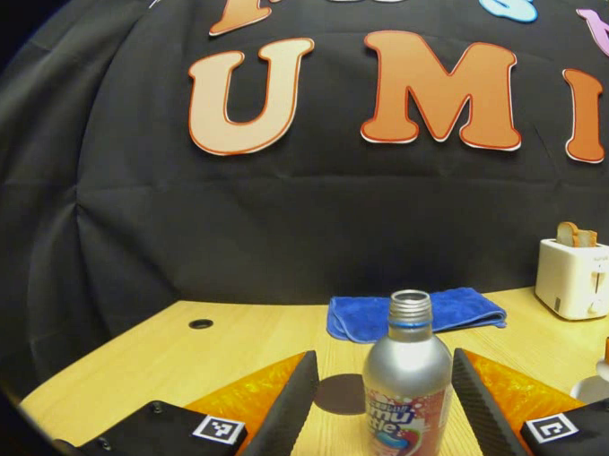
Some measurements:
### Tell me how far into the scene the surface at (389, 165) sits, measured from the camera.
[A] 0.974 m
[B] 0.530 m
B

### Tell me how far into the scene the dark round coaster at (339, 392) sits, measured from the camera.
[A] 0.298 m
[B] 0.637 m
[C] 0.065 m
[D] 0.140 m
A

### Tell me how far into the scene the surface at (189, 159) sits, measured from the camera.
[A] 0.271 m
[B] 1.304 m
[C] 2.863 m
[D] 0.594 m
D

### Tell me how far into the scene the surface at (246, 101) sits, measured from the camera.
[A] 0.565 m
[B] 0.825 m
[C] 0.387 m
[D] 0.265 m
A

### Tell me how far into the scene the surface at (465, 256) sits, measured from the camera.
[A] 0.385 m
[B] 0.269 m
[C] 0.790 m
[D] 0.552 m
D

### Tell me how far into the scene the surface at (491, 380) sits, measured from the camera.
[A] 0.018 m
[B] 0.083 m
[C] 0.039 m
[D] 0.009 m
B

